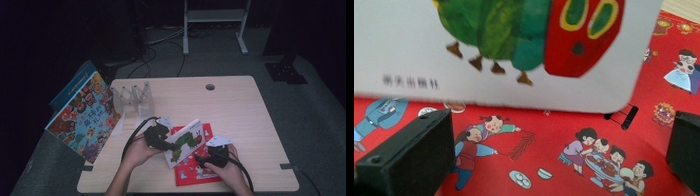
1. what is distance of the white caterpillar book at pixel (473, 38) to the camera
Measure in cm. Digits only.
9
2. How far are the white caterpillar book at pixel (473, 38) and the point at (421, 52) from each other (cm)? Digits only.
2
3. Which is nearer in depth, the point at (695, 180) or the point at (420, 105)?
point at (695, 180)
